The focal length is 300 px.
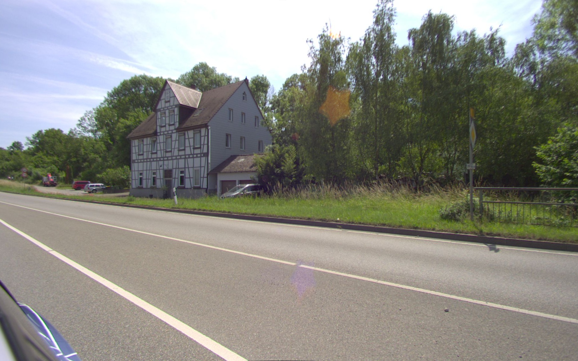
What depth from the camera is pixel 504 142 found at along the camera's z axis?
726 inches

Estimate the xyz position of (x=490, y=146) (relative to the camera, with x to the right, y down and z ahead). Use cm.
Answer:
(1260, -194, 1835)

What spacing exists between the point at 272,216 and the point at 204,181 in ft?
77.6

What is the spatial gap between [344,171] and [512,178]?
33.8 feet

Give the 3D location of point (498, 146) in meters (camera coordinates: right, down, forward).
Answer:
(14.12, -2.10, 19.79)

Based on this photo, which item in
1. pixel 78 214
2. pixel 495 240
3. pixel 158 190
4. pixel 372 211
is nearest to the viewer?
pixel 495 240

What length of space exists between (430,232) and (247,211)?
23.2ft

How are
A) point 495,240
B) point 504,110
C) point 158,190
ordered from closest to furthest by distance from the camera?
point 495,240 < point 504,110 < point 158,190

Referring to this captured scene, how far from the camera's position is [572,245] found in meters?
5.95

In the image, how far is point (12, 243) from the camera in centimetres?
740

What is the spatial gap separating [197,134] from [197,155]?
2.58 metres

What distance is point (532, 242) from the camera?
6.34m

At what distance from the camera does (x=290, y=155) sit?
26855 mm

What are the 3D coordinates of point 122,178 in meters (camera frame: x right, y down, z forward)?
(-26.27, -0.14, 48.79)

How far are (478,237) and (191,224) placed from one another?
8.53 meters

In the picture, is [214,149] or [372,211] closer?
[372,211]

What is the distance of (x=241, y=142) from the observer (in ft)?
124

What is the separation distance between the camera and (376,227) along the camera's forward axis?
331 inches

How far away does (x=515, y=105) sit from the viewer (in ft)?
52.0

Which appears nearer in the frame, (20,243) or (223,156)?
(20,243)

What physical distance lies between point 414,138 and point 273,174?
13454mm

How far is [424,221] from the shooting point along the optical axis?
26.6 ft

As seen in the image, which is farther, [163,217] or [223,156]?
[223,156]
